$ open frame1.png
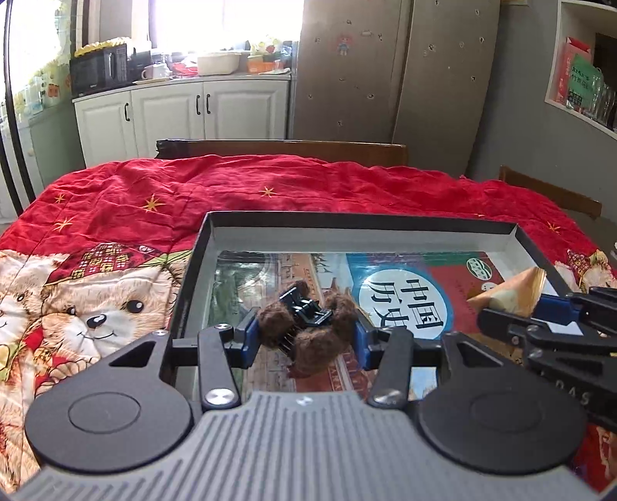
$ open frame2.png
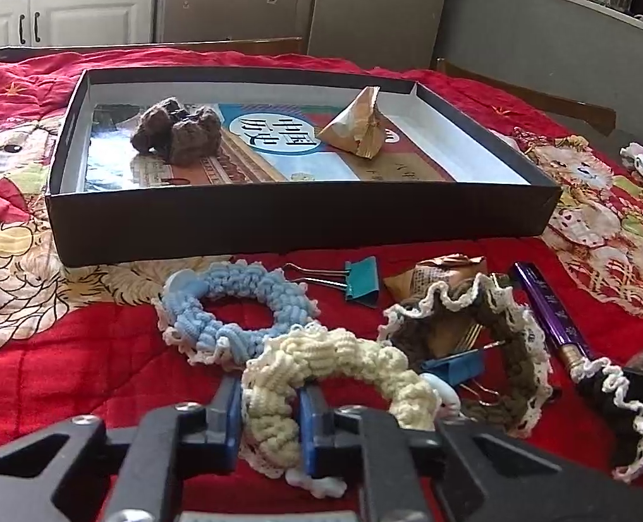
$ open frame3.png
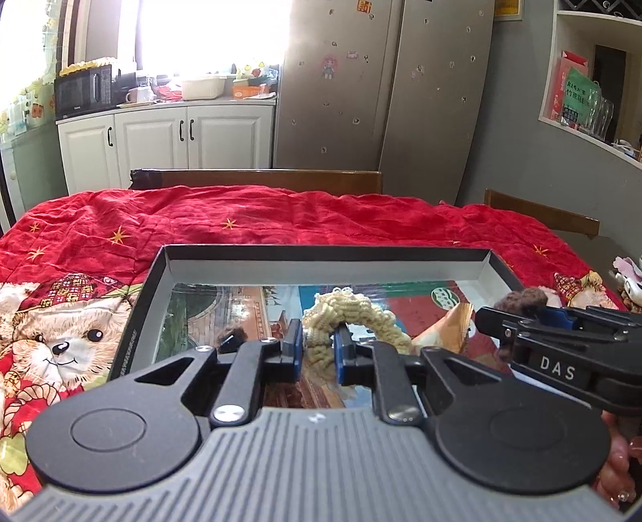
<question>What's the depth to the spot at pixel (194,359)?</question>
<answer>About 82 millimetres</answer>
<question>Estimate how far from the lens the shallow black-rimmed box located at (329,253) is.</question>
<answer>About 257 millimetres</answer>
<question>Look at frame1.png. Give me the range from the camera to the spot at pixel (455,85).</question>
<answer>About 1041 millimetres</answer>
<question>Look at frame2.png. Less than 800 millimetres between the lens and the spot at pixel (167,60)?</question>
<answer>Yes</answer>
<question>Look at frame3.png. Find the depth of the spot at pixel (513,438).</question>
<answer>About 44 millimetres</answer>
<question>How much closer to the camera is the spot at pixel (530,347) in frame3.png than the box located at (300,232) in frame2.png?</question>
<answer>128 millimetres</answer>
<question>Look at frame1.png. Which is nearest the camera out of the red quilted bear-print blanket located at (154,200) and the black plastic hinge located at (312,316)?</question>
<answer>The black plastic hinge</answer>
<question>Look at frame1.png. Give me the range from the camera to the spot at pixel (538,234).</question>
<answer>About 318 millimetres</answer>
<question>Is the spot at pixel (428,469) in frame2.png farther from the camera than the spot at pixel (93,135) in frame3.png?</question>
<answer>No</answer>
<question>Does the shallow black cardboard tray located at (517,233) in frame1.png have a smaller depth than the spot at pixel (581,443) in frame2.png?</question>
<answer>No</answer>
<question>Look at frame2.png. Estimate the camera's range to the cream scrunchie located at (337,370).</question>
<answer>About 155 millimetres</answer>
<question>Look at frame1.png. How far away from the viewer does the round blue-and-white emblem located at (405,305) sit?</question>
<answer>About 208 millimetres</answer>
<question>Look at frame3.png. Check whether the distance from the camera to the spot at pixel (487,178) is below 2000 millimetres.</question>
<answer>Yes</answer>
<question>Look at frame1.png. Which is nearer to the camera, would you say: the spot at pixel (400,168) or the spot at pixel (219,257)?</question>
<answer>The spot at pixel (219,257)</answer>
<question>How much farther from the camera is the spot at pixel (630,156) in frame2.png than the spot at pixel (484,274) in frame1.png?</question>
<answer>354 millimetres</answer>
